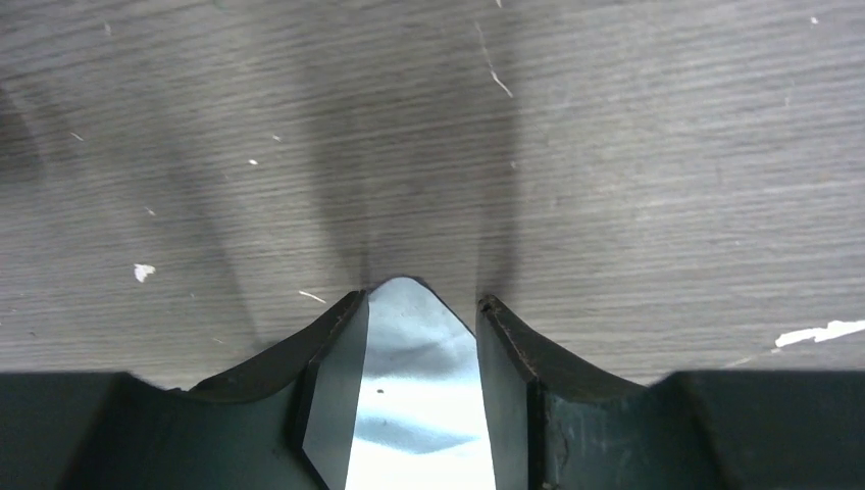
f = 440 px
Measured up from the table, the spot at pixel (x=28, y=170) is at 0 millimeters.
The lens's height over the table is 124 millimeters.
